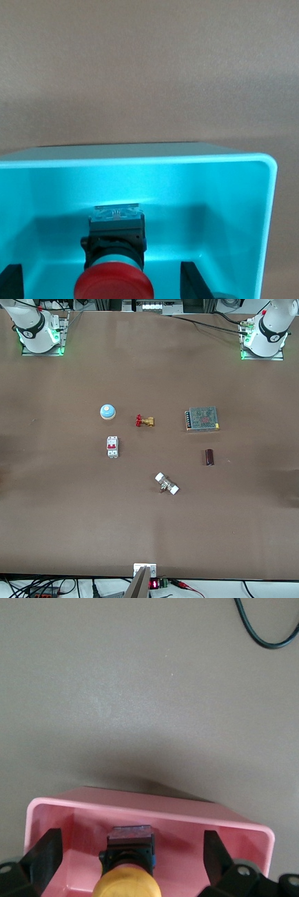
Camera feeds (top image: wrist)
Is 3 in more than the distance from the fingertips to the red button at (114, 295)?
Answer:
yes
